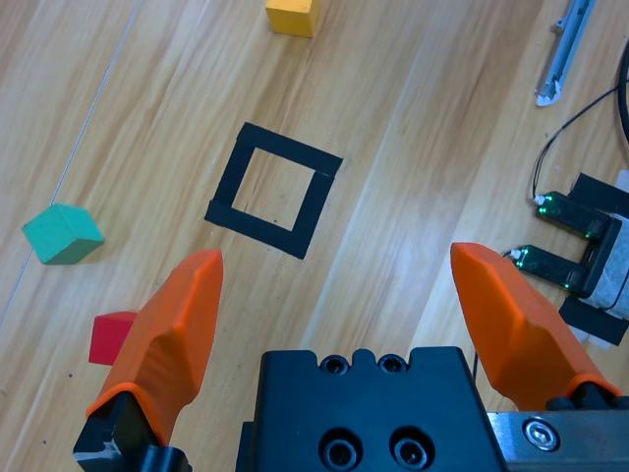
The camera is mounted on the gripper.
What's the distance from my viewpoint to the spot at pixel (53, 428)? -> 36.8 cm
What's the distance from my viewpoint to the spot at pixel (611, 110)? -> 34.7 cm
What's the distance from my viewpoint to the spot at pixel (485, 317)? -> 11.4 cm
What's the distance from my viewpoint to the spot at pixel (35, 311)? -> 37.8 cm
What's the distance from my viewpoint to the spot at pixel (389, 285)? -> 35.2 cm
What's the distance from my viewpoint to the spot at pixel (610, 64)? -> 35.0 cm
